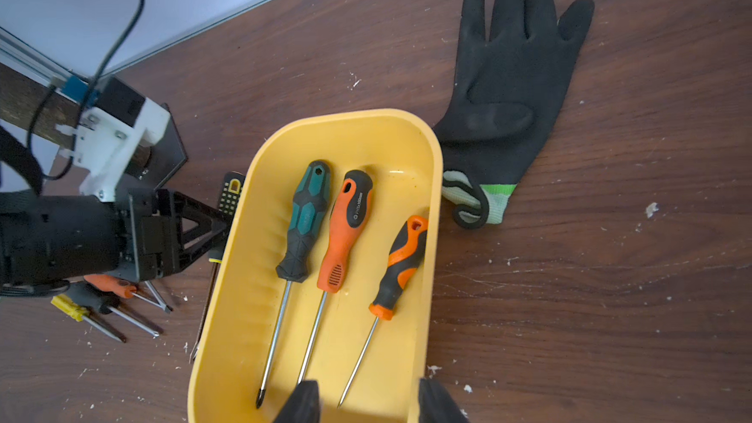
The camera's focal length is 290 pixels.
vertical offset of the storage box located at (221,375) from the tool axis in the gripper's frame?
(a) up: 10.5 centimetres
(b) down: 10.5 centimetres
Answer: b
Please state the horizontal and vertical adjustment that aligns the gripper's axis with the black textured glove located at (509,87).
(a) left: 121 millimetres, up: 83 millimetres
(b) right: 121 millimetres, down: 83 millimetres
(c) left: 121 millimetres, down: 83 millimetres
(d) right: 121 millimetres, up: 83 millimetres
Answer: d
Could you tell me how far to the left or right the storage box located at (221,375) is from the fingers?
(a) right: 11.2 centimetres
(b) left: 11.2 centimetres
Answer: b
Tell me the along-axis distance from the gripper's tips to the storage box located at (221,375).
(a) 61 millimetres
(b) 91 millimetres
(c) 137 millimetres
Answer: b
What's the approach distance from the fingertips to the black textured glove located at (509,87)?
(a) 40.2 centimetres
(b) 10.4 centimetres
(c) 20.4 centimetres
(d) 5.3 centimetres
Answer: c
